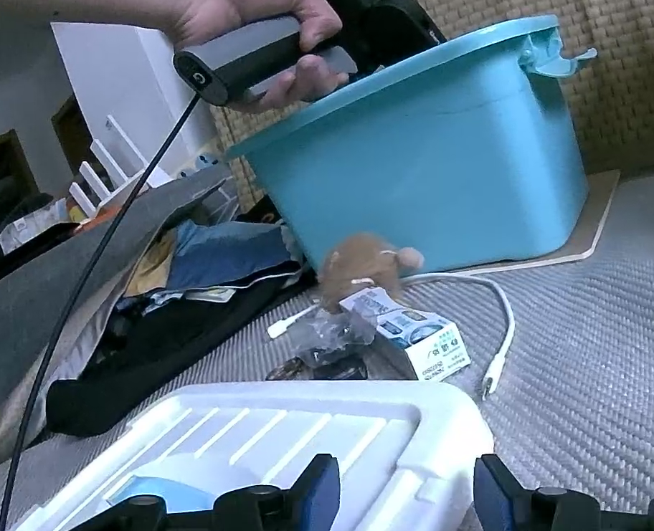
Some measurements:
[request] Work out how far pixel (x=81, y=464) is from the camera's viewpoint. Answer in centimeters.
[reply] 36.0
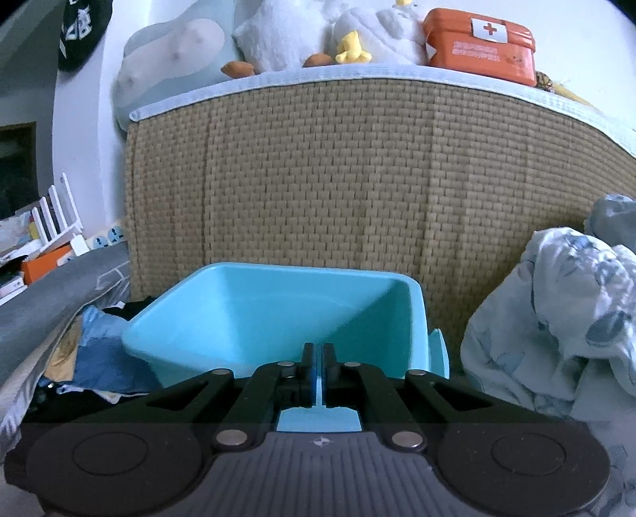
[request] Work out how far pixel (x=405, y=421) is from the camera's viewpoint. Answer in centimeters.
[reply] 6.1
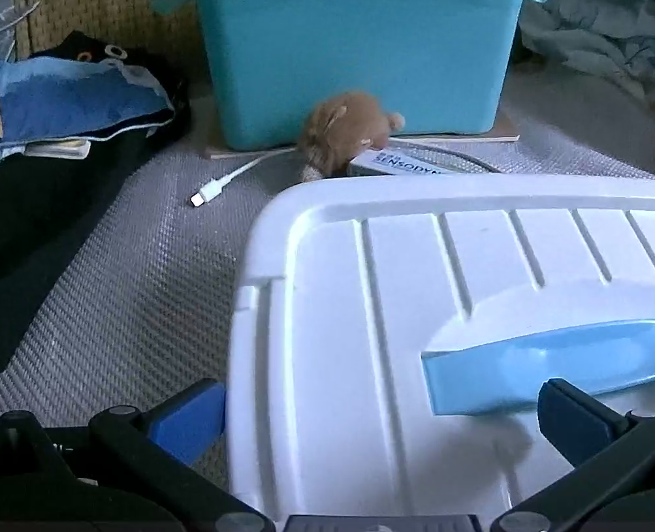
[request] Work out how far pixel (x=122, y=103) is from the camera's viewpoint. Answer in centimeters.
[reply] 35.0
